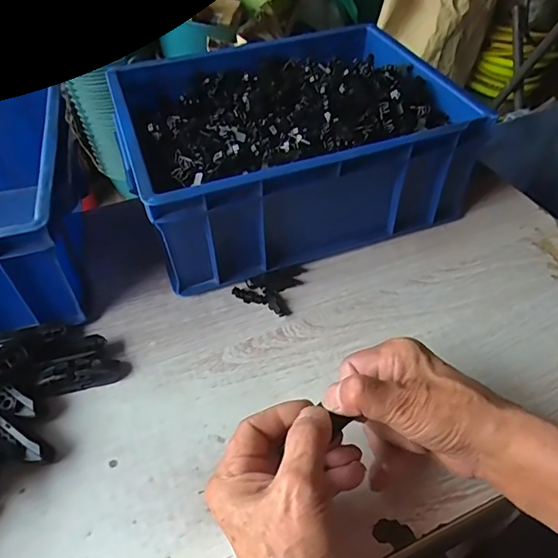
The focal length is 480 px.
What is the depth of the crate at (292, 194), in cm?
54.1
